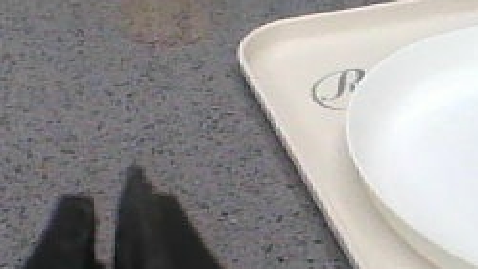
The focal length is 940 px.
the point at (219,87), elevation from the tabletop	0.00 m.
